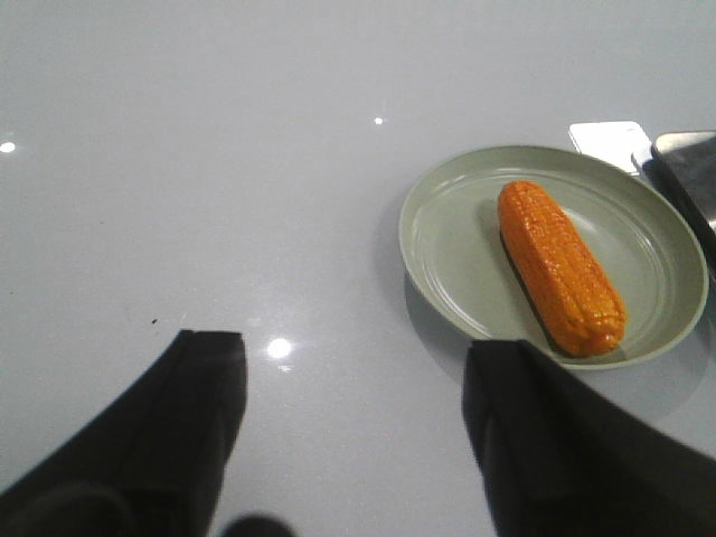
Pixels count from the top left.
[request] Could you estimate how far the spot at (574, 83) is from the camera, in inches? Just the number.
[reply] 21.2
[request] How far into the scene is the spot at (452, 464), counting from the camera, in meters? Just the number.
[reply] 0.296
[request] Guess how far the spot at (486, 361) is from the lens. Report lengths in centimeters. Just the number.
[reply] 10.3
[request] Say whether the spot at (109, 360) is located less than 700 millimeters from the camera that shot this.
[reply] yep
